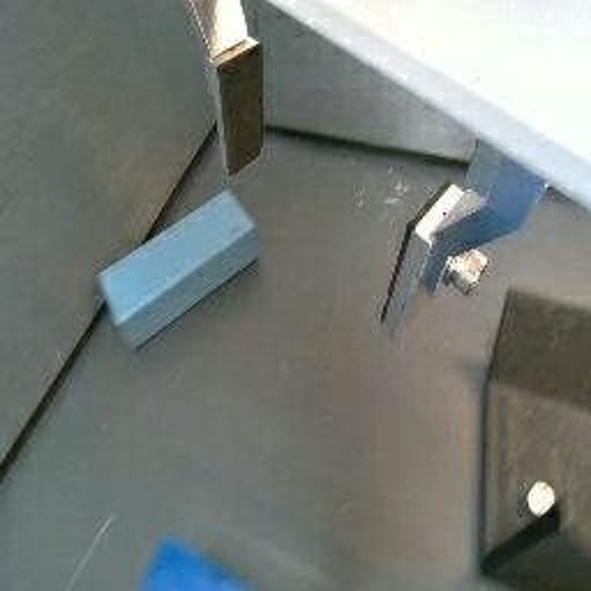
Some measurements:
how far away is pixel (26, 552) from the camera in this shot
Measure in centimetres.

About 18.6 centimetres.

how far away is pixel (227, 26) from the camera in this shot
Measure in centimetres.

About 14.3 centimetres.

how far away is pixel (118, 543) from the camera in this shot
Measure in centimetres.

About 18.5 centimetres.

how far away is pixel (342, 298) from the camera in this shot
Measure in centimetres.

About 24.7 centimetres.

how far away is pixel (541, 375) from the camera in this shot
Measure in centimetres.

About 19.5 centimetres.

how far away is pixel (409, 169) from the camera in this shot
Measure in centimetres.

About 30.6 centimetres.

